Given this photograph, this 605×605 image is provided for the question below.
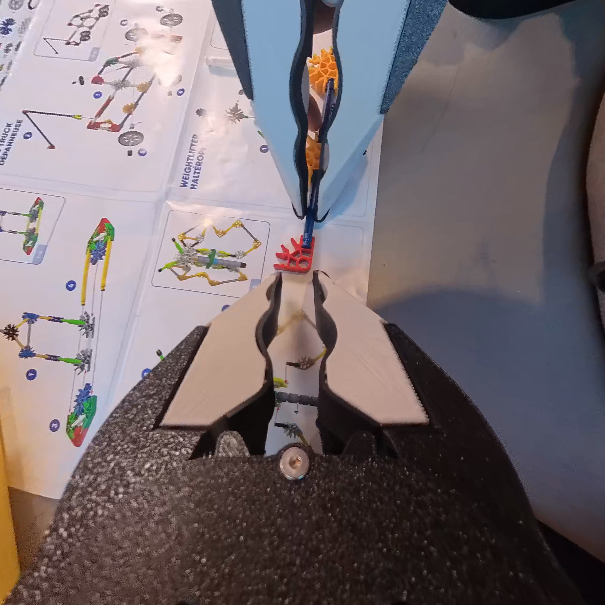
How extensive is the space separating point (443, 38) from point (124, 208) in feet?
0.89

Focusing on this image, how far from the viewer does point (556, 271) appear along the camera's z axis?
0.16 m

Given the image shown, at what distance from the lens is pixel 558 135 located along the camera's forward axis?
0.581ft

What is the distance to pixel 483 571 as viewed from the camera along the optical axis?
0.04m

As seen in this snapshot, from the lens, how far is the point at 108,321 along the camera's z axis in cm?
16.2

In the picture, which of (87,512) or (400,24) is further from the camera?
(400,24)

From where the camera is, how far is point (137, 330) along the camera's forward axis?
6.31 inches

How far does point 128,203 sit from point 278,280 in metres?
0.13

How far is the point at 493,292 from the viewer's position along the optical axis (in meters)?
0.16

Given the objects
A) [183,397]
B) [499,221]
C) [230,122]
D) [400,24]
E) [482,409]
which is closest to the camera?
[183,397]

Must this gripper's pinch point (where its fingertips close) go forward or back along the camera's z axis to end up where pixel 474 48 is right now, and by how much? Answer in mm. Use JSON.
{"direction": "forward", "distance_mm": 41}

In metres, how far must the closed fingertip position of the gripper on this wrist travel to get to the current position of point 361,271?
0.04

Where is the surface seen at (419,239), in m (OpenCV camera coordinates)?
(0.077, -0.042, 0.167)

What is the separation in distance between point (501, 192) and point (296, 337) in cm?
16.9

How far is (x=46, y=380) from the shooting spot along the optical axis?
155 mm

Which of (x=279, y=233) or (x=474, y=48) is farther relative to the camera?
(x=474, y=48)

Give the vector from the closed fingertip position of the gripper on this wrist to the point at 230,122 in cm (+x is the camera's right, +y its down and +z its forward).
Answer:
(-5.4, -11.9, 3.5)

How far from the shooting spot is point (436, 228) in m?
0.17

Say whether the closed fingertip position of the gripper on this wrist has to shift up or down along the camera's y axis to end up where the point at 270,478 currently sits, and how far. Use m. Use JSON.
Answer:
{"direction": "down", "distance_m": 0.049}

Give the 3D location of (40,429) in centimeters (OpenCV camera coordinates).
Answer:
(-15.5, 7.5, 15.0)

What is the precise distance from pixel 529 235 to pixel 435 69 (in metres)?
0.14

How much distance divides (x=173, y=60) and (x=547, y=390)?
34.6 cm

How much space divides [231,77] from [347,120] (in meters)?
0.14

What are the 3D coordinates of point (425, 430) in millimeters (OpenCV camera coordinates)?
(30, 31, 62)

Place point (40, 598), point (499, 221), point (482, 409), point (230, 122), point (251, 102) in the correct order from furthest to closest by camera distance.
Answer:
point (230, 122) > point (499, 221) > point (482, 409) > point (251, 102) > point (40, 598)

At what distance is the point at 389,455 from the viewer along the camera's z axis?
0.205 feet

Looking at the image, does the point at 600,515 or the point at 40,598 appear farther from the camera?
the point at 600,515
